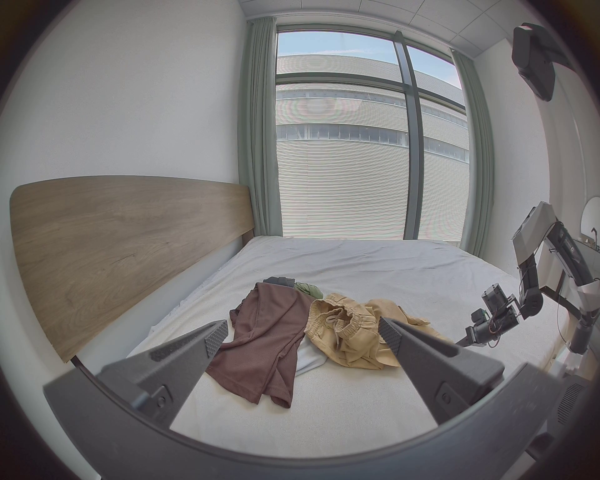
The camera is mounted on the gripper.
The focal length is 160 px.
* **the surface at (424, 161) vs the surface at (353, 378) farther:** The surface at (424, 161)
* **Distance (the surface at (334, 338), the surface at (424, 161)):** 180.4 cm
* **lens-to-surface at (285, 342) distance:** 36.8 cm
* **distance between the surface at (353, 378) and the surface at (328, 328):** 14.0 cm
